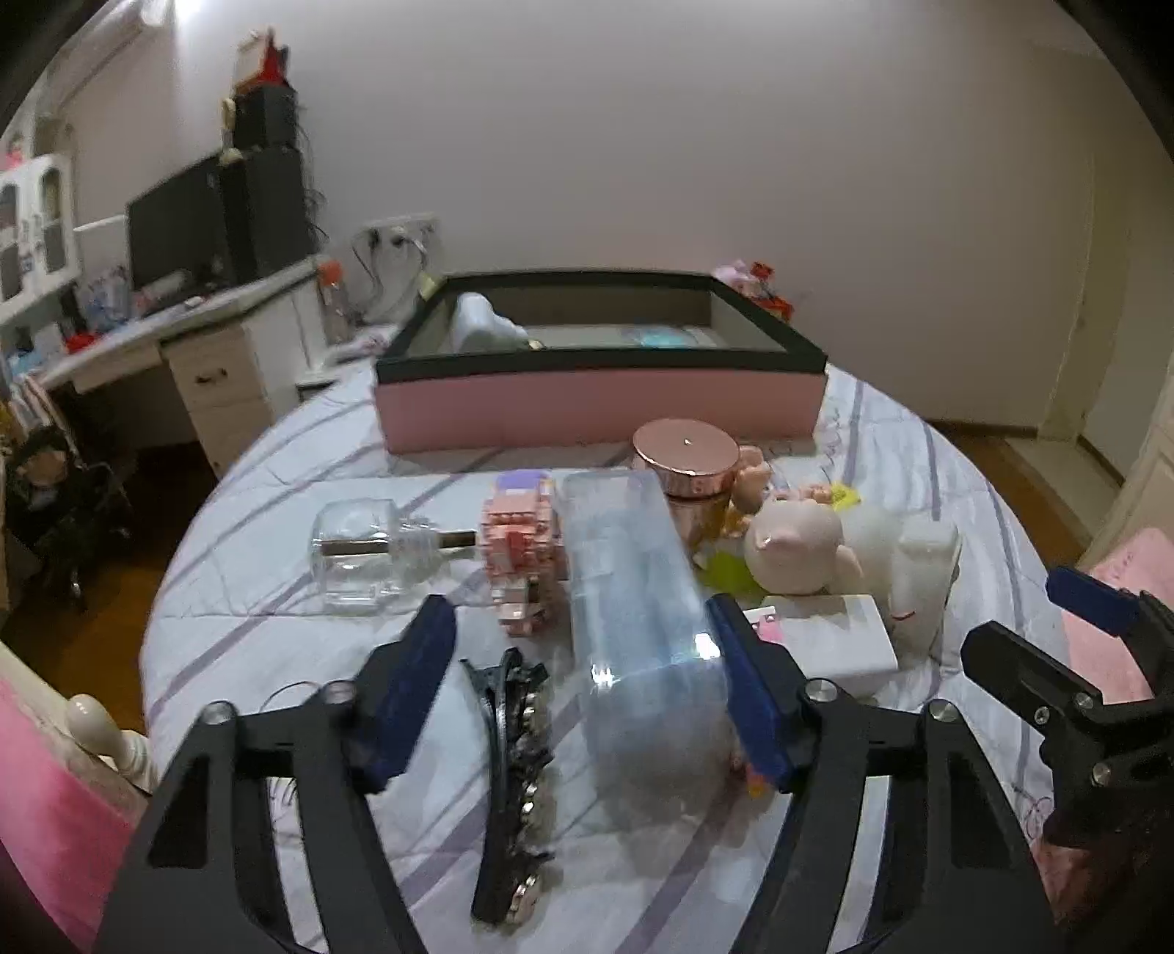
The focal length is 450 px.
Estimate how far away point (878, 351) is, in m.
1.49
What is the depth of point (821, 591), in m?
0.15
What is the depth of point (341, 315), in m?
1.17
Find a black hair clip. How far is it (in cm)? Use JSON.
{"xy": [511, 693], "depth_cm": 13.1}
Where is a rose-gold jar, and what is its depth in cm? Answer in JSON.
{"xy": [690, 459], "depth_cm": 17.2}
